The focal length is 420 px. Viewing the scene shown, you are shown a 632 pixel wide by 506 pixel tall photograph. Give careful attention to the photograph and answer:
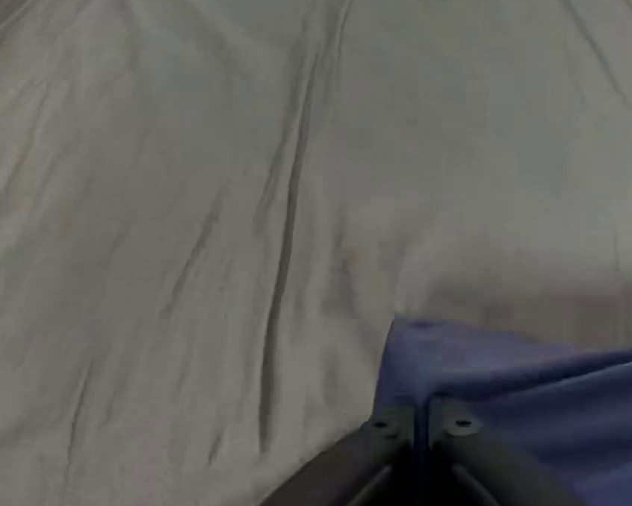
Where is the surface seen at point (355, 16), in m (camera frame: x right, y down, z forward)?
(0.031, -0.246, 0.398)

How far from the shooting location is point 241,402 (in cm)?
22.4

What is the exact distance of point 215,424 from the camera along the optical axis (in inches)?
8.57

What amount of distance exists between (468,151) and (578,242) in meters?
0.12

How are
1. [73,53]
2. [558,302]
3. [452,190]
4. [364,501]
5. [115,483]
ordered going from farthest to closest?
[73,53] > [452,190] > [558,302] > [115,483] > [364,501]

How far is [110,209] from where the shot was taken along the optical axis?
0.28 metres

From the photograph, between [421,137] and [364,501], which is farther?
[421,137]

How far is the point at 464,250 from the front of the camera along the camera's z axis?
27.6 cm

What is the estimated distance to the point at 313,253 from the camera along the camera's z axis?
26.9 centimetres

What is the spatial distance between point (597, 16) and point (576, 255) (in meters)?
0.48

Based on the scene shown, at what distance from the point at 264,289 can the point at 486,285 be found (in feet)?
0.47

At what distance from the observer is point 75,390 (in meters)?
0.22

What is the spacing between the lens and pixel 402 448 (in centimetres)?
8.6

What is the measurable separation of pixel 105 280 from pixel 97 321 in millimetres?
26

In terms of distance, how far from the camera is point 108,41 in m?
0.36

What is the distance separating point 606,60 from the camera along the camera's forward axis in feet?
1.37

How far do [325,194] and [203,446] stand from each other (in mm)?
176

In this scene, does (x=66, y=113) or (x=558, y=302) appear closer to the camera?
(x=558, y=302)

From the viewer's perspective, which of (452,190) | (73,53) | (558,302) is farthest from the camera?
(73,53)

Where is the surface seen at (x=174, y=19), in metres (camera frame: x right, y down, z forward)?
(-0.154, -0.227, 0.379)

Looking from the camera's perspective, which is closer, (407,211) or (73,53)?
(407,211)

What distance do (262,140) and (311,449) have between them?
212mm

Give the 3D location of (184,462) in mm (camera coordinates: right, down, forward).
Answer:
(-74, 110, 207)
